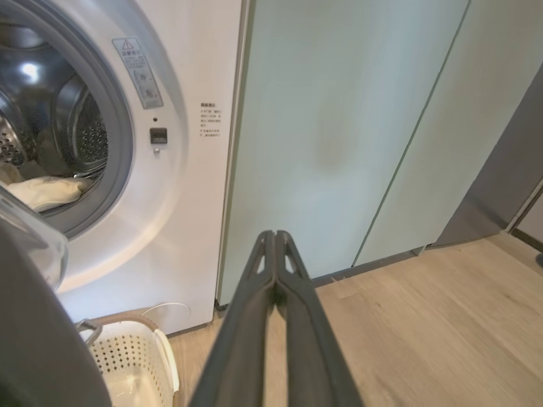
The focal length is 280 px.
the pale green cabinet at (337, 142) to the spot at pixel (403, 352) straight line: 58.5 centimeters
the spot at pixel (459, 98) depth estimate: 59.9 centimeters
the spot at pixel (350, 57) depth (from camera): 40.8 centimeters
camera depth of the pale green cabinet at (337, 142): 50.2 centimeters
